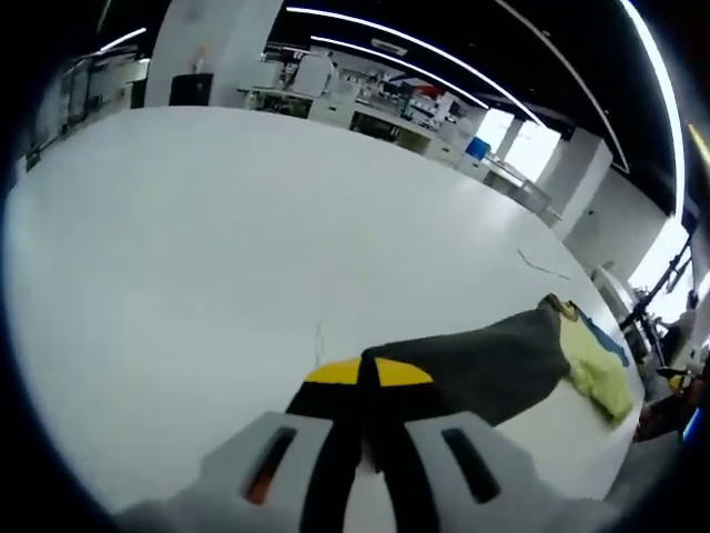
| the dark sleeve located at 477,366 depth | 19 centimeters |
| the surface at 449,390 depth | 17 centimeters |
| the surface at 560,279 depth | 48 centimeters |
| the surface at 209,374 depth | 12 centimeters |
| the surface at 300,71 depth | 151 centimeters |
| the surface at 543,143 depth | 401 centimeters |
